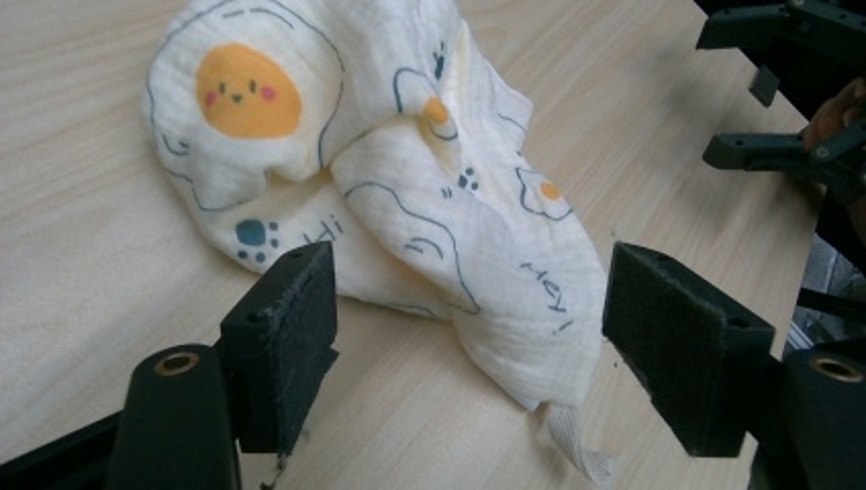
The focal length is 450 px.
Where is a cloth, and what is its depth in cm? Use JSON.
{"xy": [338, 119], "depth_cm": 14.0}
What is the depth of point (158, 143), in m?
0.14
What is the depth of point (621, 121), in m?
0.27
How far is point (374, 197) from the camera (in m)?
0.13
